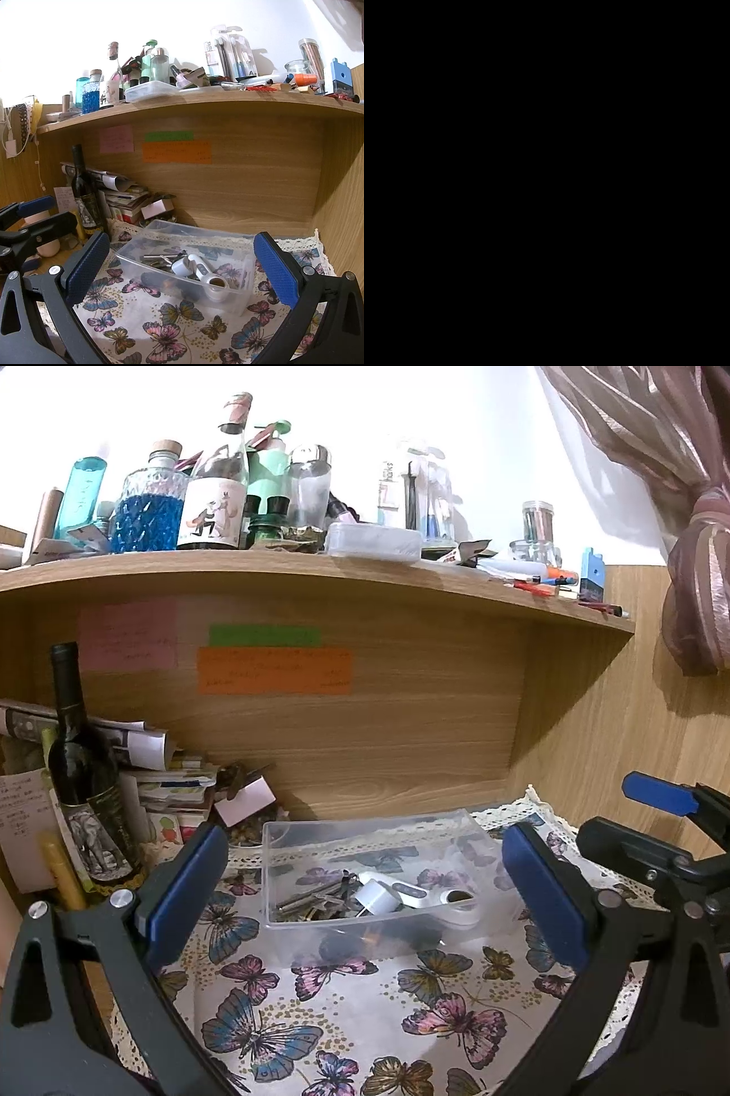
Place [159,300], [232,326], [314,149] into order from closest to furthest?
[232,326]
[159,300]
[314,149]

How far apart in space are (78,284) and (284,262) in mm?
105

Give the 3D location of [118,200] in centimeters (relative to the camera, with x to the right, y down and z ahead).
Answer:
(-17.0, 4.9, 43.8)

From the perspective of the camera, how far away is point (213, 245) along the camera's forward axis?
16.56 inches

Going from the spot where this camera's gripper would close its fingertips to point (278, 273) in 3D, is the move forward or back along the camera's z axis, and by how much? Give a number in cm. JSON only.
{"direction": "back", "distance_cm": 5.7}

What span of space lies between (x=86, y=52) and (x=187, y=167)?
24.94 inches

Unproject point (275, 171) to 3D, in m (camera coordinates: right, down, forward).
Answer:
(0.244, -0.028, 0.405)

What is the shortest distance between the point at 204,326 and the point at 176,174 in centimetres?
39.1

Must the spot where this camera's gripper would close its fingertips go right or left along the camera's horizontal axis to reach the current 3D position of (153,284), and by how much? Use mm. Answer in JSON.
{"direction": "left", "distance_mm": 54}

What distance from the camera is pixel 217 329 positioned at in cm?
20.0

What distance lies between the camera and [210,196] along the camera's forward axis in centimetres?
48.4

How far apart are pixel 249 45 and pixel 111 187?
513 millimetres

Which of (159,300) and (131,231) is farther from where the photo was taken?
(131,231)

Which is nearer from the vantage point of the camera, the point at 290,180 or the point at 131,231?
the point at 290,180

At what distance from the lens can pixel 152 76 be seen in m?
0.326

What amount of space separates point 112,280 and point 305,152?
1.818 feet

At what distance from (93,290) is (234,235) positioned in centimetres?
35.0

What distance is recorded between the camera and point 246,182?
17.31 inches

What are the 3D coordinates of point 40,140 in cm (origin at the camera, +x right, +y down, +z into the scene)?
(-41.8, -12.7, 37.6)

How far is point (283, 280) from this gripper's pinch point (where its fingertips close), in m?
0.082

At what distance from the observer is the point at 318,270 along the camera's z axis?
0.263m

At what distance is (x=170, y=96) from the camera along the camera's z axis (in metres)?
0.225

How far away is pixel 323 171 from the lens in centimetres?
34.2

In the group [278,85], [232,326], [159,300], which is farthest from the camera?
[159,300]

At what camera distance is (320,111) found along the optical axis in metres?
0.201

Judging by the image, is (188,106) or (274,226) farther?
(274,226)

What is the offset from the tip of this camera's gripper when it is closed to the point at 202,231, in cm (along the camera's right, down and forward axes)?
(4.7, 7.5, 26.2)
